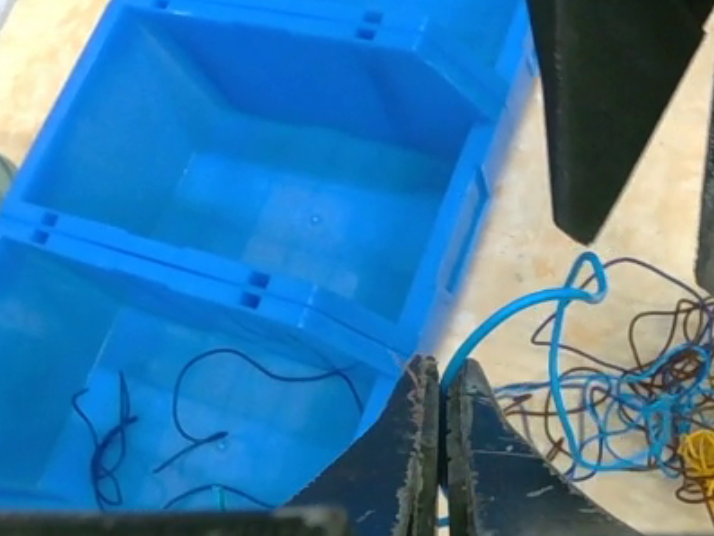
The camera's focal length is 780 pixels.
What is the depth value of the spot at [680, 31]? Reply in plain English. The range from the camera to the spot at [680, 31] is 193mm.
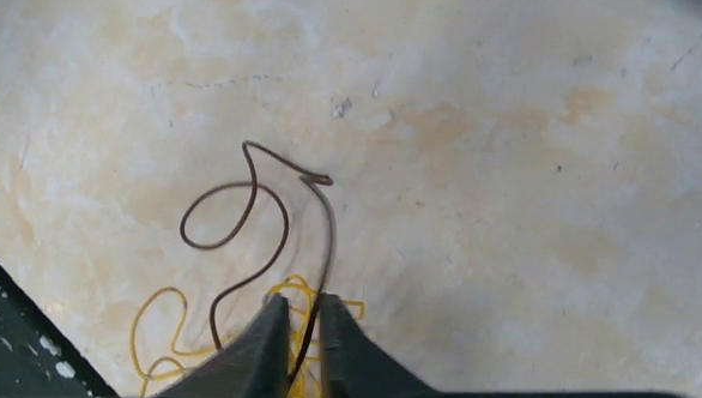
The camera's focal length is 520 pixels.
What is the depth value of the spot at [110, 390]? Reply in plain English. The range from the camera to the spot at [110, 390] is 232mm.
